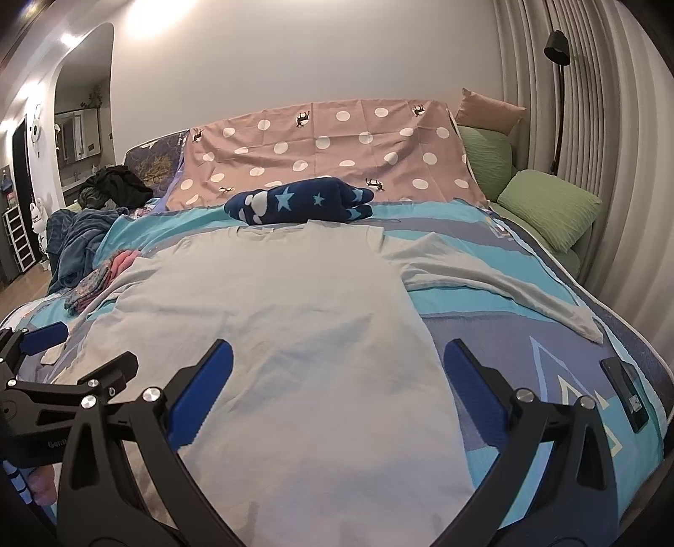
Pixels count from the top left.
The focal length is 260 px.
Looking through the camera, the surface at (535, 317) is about 29.4 centimeters away.
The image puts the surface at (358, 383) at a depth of 20.2 centimeters.
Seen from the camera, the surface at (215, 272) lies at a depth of 36.9 centimeters.
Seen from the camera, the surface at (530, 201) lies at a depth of 86.2 centimeters.
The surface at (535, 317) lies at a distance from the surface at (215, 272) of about 48.9 centimeters.
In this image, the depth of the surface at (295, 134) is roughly 111.6 centimeters.
